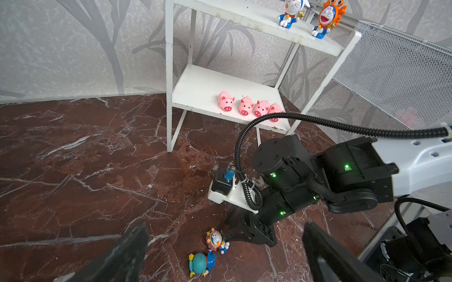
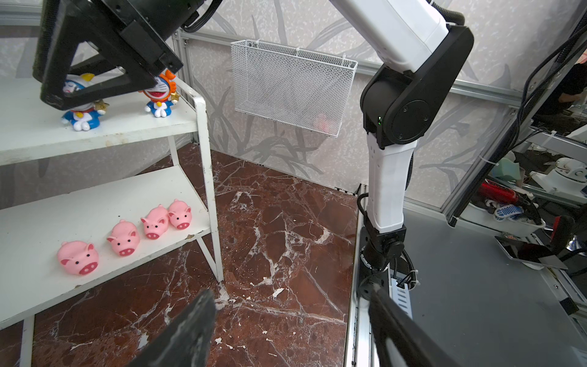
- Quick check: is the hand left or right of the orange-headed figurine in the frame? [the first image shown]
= left
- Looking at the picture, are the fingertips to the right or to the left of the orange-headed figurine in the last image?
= right
